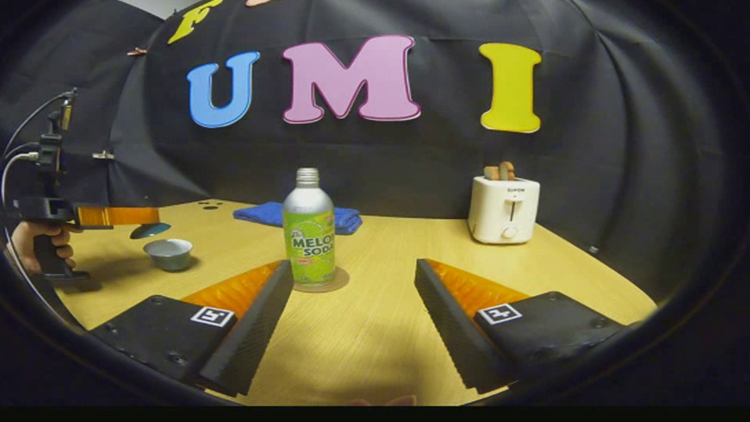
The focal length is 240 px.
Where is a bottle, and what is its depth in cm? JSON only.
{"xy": [307, 208], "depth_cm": 27.2}
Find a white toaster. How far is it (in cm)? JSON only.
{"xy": [504, 198], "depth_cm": 37.8}
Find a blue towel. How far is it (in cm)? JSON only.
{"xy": [262, 213], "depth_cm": 58.9}
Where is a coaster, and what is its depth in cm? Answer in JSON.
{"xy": [341, 278], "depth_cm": 31.4}
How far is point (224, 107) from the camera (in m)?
0.620
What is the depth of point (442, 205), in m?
0.587
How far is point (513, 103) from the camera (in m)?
0.442
